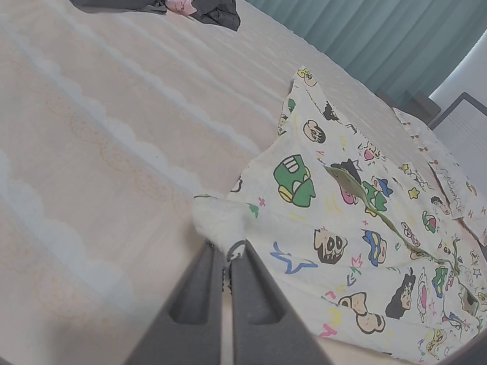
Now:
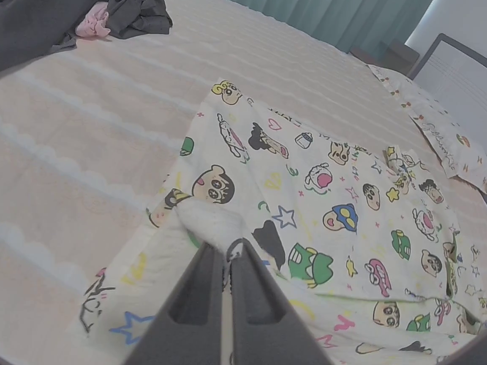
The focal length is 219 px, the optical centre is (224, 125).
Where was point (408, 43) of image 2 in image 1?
[432, 97]
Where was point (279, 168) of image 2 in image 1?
[336, 153]
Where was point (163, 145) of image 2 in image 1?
[251, 106]
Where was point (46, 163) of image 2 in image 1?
[154, 87]
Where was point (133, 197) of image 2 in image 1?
[233, 135]
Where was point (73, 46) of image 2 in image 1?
[164, 12]
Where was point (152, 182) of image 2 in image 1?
[246, 129]
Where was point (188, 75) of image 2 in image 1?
[259, 66]
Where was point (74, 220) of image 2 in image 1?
[184, 136]
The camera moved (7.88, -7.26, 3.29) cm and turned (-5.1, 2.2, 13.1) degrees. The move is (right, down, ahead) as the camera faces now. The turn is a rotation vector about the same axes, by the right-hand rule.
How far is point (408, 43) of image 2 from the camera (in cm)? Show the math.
Same point in image 1: (432, 97)
Lens distortion: too large to triangulate
Estimated depth ≈ 126.3 cm
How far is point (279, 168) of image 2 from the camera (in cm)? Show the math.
Same point in image 1: (336, 153)
Lens distortion: too large to triangulate
Estimated depth ≈ 25.4 cm
